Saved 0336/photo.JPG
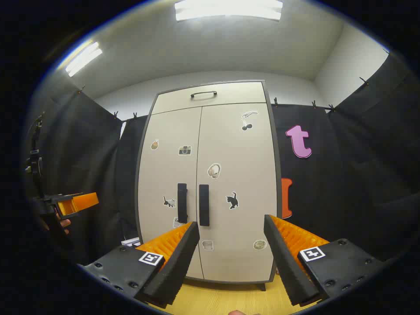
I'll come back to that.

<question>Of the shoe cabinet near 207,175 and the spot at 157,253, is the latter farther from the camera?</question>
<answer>No</answer>
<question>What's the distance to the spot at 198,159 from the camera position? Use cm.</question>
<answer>48.4 cm</answer>
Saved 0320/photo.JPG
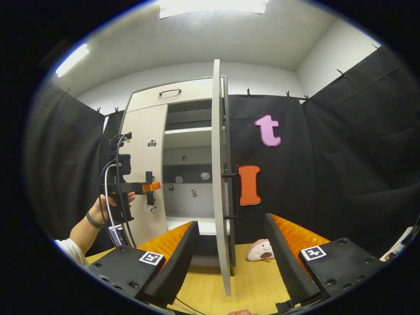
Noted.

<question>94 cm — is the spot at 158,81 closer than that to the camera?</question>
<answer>No</answer>
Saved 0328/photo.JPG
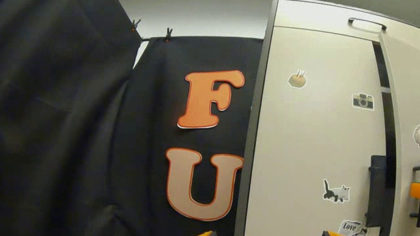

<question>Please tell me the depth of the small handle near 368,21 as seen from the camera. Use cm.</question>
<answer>41.8 cm</answer>
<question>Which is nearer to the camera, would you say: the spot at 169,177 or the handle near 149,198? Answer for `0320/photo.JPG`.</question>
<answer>The handle near 149,198</answer>
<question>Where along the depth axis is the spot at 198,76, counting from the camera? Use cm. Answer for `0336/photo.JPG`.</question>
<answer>207.8 cm</answer>
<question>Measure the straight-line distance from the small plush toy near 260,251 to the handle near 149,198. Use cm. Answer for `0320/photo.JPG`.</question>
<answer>69.3 cm</answer>
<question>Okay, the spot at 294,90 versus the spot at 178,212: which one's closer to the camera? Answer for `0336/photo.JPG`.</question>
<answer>The spot at 178,212</answer>
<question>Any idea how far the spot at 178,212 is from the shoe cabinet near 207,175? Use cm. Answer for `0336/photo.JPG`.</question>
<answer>17.0 cm</answer>
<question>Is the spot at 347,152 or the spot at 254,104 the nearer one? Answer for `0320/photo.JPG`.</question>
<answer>The spot at 347,152</answer>
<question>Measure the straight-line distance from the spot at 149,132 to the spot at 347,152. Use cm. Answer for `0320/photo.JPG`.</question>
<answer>116.1 cm</answer>
